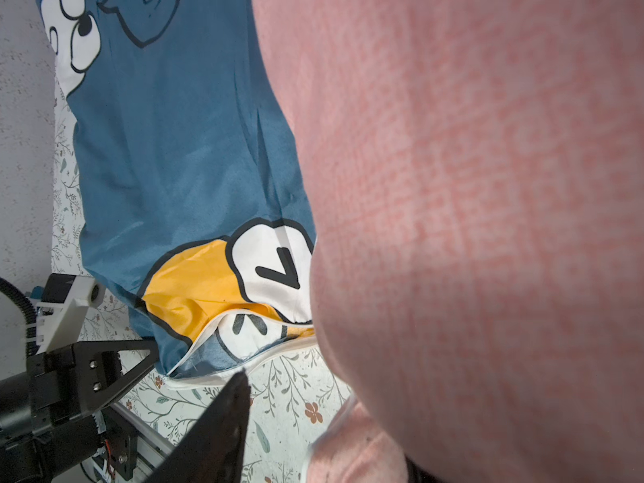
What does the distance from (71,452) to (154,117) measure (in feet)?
1.471

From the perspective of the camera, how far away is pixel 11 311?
53.4 cm

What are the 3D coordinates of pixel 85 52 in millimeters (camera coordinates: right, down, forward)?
(-253, -188, 288)

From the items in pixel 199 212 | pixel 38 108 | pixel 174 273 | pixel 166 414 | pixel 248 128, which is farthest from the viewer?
pixel 38 108

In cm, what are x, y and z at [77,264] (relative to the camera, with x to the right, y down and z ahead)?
(-43.9, 3.9, 49.0)

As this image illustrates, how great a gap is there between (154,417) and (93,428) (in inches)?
4.89

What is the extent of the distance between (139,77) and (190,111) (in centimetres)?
7.9

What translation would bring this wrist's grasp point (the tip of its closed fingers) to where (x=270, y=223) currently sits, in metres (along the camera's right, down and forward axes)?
(-0.040, -0.062, 0.111)

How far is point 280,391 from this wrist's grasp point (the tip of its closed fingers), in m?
0.193

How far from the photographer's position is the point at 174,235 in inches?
9.57

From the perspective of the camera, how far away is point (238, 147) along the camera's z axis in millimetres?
190

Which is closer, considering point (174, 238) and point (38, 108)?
point (174, 238)

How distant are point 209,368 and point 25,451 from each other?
0.264 m

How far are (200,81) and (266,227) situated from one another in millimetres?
110

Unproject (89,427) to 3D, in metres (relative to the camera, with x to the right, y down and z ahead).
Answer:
(-0.345, 0.258, 0.407)

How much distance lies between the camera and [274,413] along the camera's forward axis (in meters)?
0.268

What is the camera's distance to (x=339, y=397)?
0.234 m

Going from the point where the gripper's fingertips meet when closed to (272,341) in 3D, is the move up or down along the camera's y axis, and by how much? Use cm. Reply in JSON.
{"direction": "down", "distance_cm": 4.0}

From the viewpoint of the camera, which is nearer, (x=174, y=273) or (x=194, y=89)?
(x=194, y=89)

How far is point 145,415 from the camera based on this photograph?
1.268ft

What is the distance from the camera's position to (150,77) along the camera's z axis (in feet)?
0.746

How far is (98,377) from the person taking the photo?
0.264 meters

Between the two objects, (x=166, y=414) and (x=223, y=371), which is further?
(x=166, y=414)

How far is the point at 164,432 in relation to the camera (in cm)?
36.1

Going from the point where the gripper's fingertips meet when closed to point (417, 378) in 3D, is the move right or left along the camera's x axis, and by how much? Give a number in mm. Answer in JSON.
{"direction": "right", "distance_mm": 26}

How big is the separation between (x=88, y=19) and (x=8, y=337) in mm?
600

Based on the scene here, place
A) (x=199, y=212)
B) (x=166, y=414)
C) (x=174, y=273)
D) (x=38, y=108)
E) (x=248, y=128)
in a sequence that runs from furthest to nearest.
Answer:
(x=38, y=108) → (x=166, y=414) → (x=174, y=273) → (x=199, y=212) → (x=248, y=128)
